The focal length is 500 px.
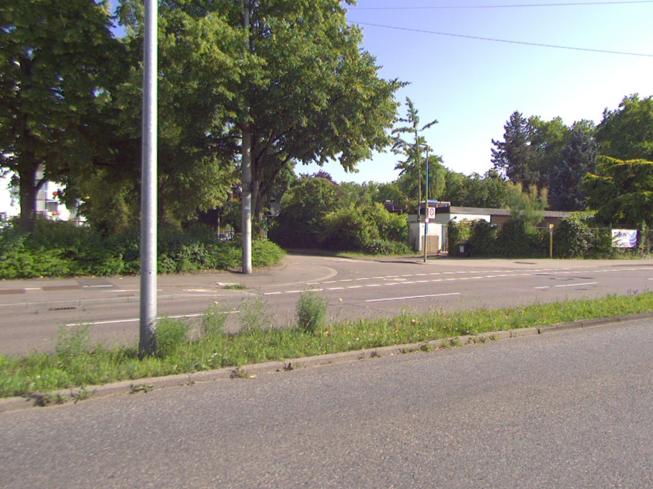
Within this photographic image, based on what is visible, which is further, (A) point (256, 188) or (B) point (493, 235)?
(B) point (493, 235)

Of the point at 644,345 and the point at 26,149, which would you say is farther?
the point at 26,149

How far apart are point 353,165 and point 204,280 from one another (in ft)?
34.8

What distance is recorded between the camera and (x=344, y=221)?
3785cm

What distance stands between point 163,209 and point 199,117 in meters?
17.0

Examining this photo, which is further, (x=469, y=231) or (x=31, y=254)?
(x=469, y=231)

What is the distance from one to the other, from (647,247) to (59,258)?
32439 mm

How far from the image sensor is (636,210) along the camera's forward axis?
3129cm

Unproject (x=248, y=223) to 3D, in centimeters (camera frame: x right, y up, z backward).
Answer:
(-306, 81, -1987)

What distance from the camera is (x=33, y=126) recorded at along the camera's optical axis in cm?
1730

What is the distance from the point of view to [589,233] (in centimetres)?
3000

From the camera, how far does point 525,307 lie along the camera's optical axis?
8.73 meters

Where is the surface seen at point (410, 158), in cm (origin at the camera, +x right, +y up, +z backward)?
(684, 677, -4069)

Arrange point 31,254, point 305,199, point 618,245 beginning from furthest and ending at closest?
point 305,199
point 618,245
point 31,254

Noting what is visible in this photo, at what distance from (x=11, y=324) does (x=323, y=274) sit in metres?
11.8

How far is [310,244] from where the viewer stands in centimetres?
4366

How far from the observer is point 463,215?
3382 centimetres

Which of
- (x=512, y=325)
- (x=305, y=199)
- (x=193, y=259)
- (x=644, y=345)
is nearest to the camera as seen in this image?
(x=644, y=345)

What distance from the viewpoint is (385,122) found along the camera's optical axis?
732 inches

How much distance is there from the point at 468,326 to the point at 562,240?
2534cm

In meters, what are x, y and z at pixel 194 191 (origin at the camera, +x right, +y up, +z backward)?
(-8.11, 3.12, -30.96)

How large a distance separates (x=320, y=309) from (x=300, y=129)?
37.5 feet

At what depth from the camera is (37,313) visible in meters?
9.66
